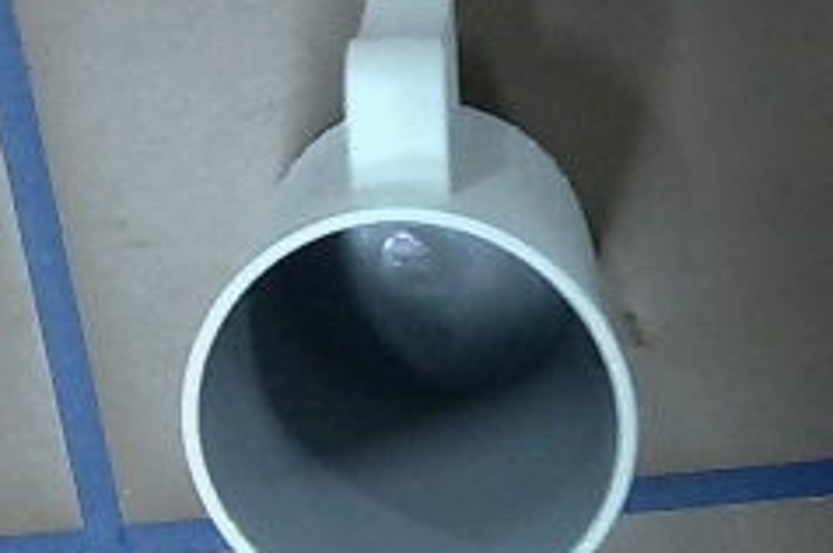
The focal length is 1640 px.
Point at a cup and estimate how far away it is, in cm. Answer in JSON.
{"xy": [411, 411], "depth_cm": 38.6}
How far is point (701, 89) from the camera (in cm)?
37.5
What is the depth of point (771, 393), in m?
0.400
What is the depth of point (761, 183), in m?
0.383
